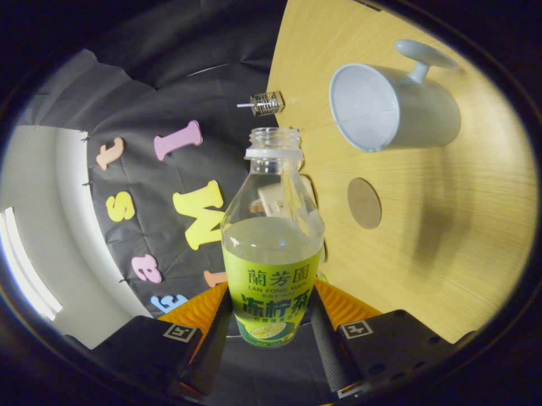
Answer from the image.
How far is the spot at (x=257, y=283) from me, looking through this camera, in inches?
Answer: It's 3.3 in away.
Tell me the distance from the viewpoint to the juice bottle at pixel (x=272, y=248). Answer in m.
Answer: I'd estimate 0.081 m.
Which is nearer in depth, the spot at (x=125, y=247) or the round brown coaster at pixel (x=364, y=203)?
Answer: The round brown coaster at pixel (x=364, y=203) is closest.
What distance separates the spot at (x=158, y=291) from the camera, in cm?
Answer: Roughly 92.6 cm from the viewpoint.
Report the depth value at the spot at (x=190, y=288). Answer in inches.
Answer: 36.5 in, roughly.
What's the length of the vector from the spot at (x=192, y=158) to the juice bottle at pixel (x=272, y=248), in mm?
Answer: Close to 878 mm.
